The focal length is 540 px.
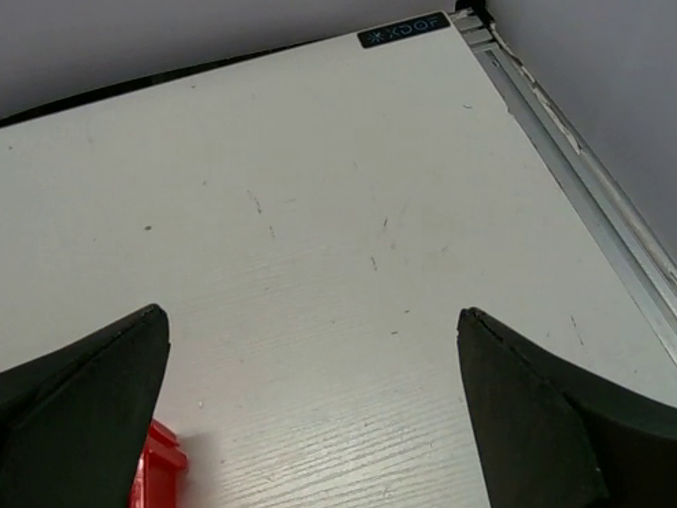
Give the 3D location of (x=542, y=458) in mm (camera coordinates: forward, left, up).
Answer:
(90, -34, -34)

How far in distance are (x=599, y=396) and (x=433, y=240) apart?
402 millimetres

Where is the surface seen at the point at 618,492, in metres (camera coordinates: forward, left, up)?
(0.066, -0.035, -0.030)

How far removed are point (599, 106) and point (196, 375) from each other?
452mm

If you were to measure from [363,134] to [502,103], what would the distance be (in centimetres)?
14.9

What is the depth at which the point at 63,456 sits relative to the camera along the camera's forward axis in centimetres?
9.1

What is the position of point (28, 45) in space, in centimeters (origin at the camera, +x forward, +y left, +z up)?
(61.4, 35.8, 24.1)

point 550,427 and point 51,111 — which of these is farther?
point 51,111

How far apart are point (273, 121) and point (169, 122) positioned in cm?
12.3

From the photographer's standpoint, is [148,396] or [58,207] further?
[58,207]

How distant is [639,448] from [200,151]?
56.5 centimetres

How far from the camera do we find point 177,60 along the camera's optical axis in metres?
0.675

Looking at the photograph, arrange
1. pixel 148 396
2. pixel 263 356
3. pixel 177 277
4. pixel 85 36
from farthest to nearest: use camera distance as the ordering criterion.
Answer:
pixel 85 36 > pixel 177 277 > pixel 263 356 > pixel 148 396

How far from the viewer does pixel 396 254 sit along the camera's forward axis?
0.480 meters

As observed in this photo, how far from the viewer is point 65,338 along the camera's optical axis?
473 mm

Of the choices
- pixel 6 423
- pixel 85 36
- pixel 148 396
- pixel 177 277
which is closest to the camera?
pixel 6 423

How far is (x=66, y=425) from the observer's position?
92 mm

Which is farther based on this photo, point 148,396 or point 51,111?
point 51,111

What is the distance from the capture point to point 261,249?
0.500 metres

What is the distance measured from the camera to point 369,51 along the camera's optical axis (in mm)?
637

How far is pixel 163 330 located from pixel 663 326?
0.422 meters

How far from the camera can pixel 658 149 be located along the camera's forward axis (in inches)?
18.09

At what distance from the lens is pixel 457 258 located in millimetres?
471
